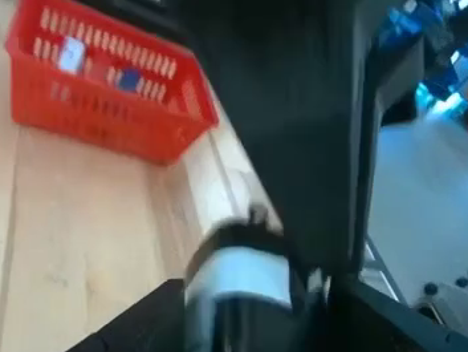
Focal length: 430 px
### Not the length, the width: how wide is the red basket at x=145, y=121 (millimeters)?
152 mm

